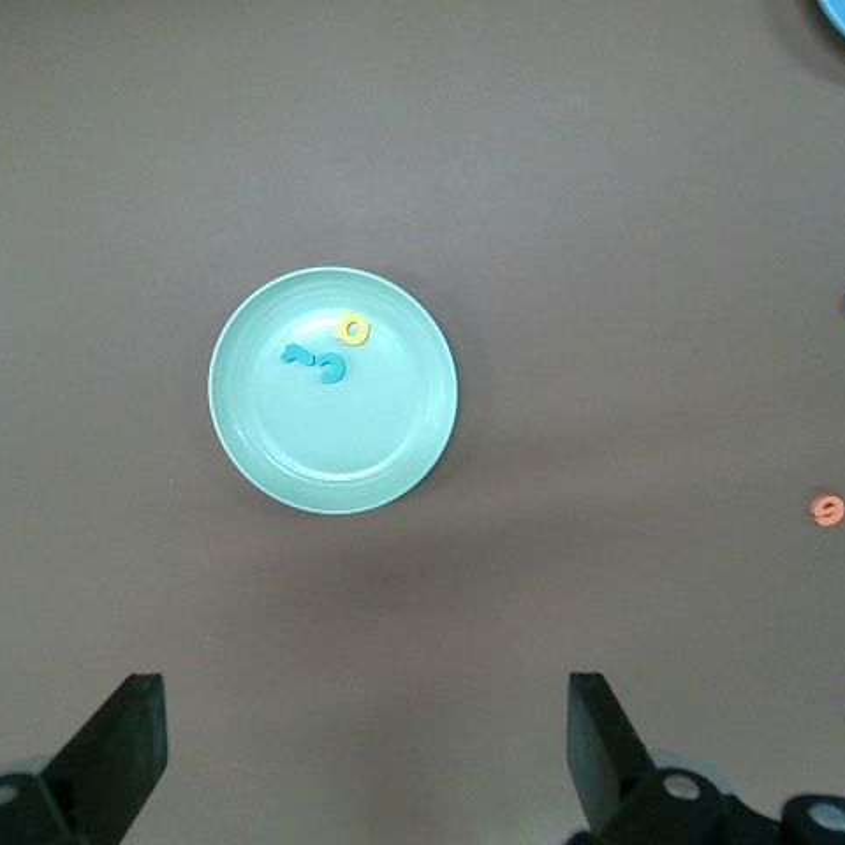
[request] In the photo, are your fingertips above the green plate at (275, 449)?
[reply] no
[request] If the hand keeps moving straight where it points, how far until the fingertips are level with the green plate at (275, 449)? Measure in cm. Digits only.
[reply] 40.6
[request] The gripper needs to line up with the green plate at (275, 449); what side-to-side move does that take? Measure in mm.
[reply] left by 104
